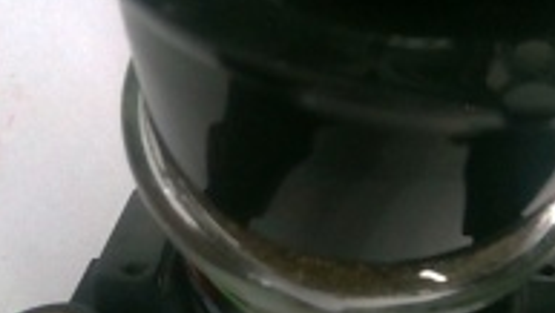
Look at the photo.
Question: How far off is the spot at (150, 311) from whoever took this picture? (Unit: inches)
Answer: 2.9 in

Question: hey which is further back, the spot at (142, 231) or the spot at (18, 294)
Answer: the spot at (18, 294)

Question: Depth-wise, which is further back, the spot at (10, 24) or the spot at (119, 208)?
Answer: the spot at (10, 24)

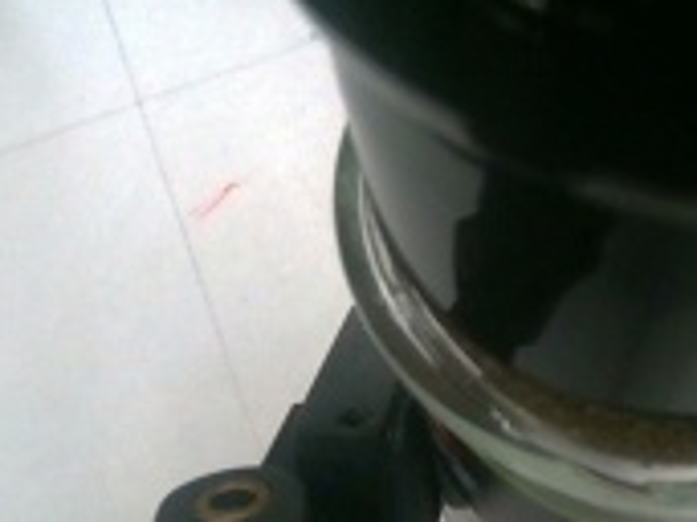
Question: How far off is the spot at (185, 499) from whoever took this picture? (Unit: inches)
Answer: 2.9 in

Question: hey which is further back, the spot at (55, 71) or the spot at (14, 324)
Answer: the spot at (55, 71)

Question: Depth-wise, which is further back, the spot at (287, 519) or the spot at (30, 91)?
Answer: the spot at (30, 91)

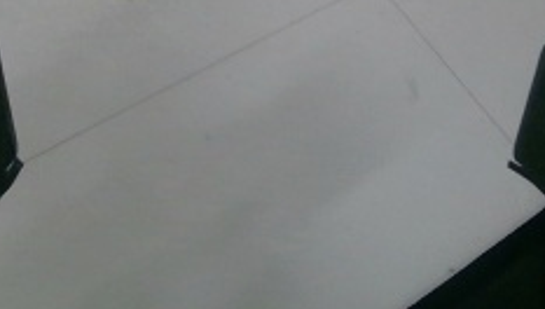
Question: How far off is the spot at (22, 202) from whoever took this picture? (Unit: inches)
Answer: 6.4 in

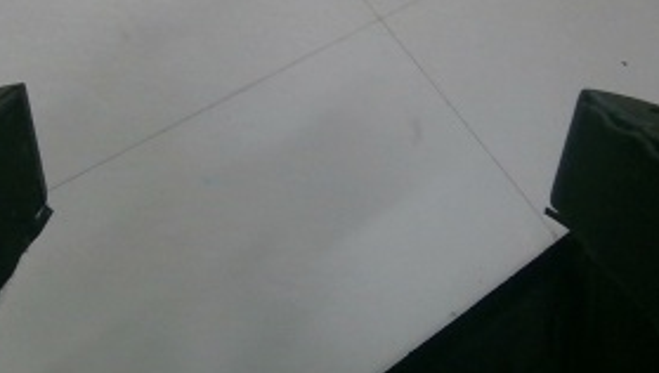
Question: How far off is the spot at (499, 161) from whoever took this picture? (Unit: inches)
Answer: 7.9 in

